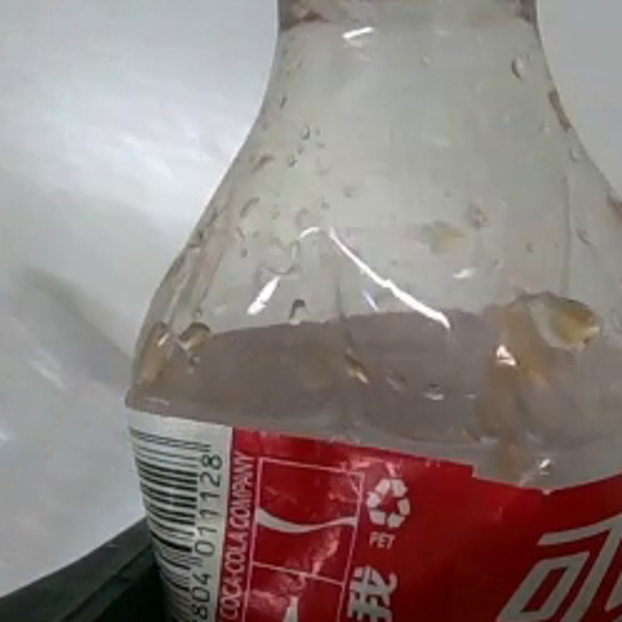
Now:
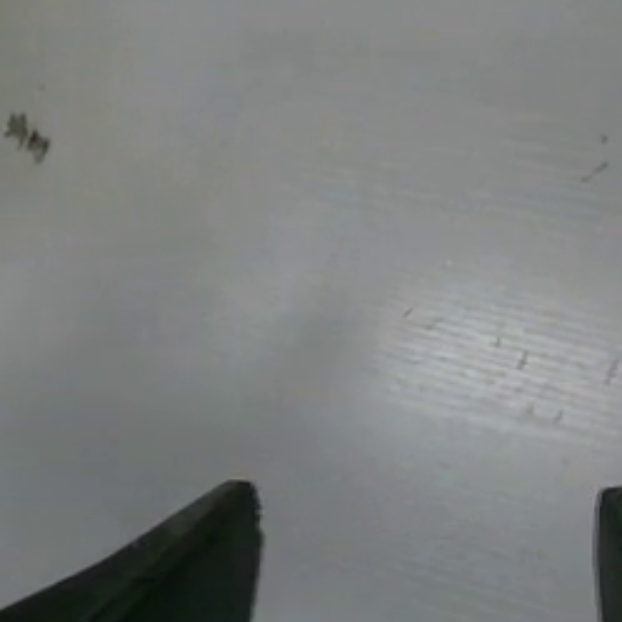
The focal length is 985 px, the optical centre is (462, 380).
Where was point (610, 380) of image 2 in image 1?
out of view
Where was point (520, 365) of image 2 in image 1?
out of view
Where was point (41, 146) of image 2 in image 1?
out of view
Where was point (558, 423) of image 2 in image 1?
out of view
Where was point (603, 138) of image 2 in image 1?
hidden
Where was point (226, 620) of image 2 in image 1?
on the gripper
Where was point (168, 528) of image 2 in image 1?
on the gripper
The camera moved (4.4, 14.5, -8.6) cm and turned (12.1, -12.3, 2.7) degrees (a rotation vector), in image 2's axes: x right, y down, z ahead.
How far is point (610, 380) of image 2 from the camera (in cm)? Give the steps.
Match in image 1: out of view, so can't triangulate
Depth by eye: about 32.1 cm
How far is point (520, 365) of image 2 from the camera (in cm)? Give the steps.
Match in image 1: out of view, so can't triangulate
Depth by eye: about 33.3 cm
